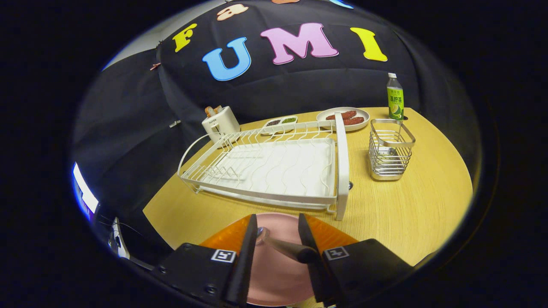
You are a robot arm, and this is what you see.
[INFO] point x=234, y=199 distance from lens: 30 cm.
[INFO] nearest pick (point x=215, y=130, point x=214, y=218): Point x=214, y=218.
[INFO] depth to point x=373, y=79: 47 cm.
[INFO] point x=371, y=106–point x=215, y=130 distance: 78 cm.
[INFO] point x=259, y=57 depth estimate: 52 cm.
[INFO] farther from viewpoint point x=371, y=106 vs point x=290, y=185: Point x=371, y=106.
[INFO] Euclidean point x=259, y=57–point x=214, y=218: 79 cm.
[INFO] true distance point x=373, y=79 to point x=234, y=199: 84 cm.
